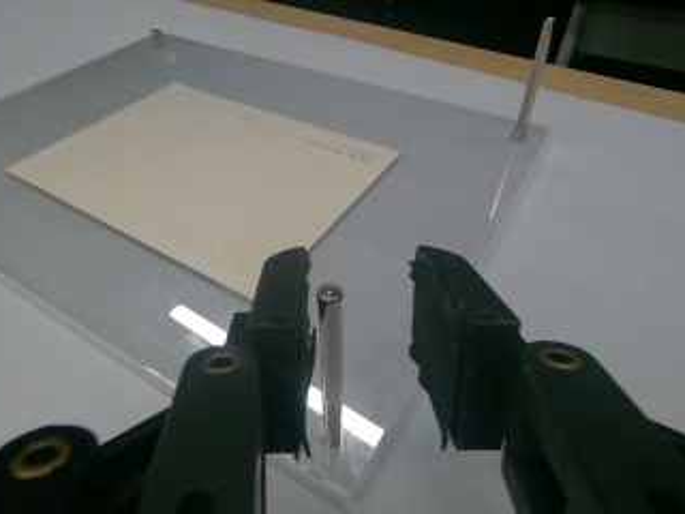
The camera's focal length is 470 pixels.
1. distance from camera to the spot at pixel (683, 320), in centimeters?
19.4 cm.
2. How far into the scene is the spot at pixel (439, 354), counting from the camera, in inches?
3.3 in.
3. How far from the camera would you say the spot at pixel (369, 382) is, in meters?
0.168 m.
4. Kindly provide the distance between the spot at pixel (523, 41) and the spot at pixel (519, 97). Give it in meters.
1.530 m.
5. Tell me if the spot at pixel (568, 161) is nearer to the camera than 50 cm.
Yes.
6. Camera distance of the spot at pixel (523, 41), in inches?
64.4 in.
